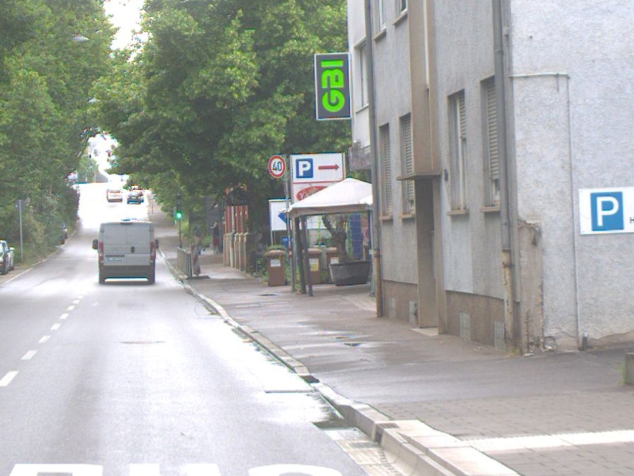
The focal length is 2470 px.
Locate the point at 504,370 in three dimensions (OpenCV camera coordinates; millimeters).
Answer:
(1902, 1340, 25308)

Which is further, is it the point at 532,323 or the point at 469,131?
the point at 469,131

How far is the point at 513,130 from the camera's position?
30448 millimetres

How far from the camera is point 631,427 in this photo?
17.2 metres

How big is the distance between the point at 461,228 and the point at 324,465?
59.1 feet

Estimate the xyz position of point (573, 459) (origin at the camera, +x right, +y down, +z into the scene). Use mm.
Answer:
(1536, 1316, 14944)

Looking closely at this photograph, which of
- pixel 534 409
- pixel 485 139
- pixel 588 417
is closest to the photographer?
pixel 588 417

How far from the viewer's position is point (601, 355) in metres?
26.5

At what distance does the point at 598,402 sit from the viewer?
65.5 feet

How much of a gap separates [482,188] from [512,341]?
3.45 metres

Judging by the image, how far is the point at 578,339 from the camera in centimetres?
2793

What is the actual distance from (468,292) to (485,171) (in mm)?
2359

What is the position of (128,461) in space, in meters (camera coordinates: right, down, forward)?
(-1.33, 1.56, 17.38)

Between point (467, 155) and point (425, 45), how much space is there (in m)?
5.08

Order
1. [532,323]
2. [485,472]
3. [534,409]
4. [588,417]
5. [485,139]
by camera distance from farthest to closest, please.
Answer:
[485,139], [532,323], [534,409], [588,417], [485,472]

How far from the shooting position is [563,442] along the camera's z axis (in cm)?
1619

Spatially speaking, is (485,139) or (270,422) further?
(485,139)

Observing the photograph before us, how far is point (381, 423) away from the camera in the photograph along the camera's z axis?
20137 millimetres

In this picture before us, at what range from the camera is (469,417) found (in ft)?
62.1

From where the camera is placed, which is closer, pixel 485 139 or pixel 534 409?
pixel 534 409

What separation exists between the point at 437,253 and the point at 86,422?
18.1 metres

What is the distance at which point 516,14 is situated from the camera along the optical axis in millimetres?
28861

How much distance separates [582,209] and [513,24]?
107 inches
